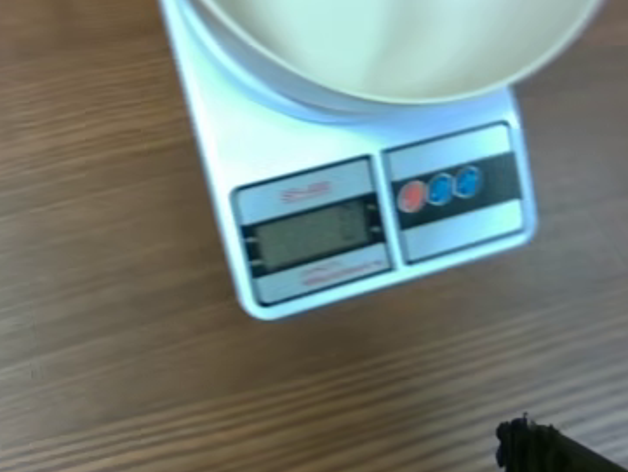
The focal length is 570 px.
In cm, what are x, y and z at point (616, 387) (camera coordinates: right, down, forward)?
(16.2, 8.2, 32.0)

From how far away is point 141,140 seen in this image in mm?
258

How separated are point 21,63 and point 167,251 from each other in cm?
10.8

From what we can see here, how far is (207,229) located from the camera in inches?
10.40

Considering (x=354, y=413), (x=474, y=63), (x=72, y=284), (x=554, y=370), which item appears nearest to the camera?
(x=474, y=63)

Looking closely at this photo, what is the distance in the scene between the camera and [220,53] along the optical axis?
229mm

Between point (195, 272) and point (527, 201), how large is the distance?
6.50 inches

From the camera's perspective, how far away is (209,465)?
0.26m

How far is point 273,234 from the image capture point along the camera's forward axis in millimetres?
252

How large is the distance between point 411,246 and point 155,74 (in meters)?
0.14

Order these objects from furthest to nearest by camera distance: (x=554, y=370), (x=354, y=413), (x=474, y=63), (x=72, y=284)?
(x=554, y=370) → (x=354, y=413) → (x=72, y=284) → (x=474, y=63)

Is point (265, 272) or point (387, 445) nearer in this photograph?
point (265, 272)

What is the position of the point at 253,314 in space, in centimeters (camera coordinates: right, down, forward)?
(-2.8, 3.5, 25.3)

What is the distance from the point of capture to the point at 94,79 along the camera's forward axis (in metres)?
0.25

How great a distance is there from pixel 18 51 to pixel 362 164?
16.5 centimetres

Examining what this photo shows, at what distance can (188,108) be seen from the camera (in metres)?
0.26

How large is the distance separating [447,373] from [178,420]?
137 millimetres

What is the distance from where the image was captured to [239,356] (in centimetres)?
26.6

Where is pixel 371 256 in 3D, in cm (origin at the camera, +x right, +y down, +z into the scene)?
(2.6, 1.0, 26.7)

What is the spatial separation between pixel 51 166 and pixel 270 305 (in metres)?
0.12

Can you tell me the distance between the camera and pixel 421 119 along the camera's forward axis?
0.883 ft

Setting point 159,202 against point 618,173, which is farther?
point 618,173
